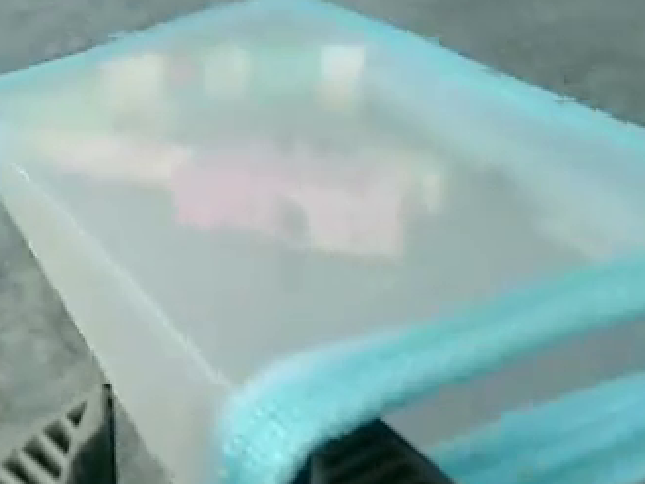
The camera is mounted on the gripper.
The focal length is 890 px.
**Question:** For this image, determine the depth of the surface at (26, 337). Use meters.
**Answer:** That's 0.221 meters.

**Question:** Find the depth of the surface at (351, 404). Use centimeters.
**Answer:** Depth: 11.4 centimeters.

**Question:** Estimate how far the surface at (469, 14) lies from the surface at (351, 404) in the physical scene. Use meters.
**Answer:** It's about 0.182 meters.

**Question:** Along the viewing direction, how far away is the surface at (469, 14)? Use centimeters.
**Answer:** That's 26.9 centimeters.

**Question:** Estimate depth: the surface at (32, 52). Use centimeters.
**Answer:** The depth is 29.6 centimeters.

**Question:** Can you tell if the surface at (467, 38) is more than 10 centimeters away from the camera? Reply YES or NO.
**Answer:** YES

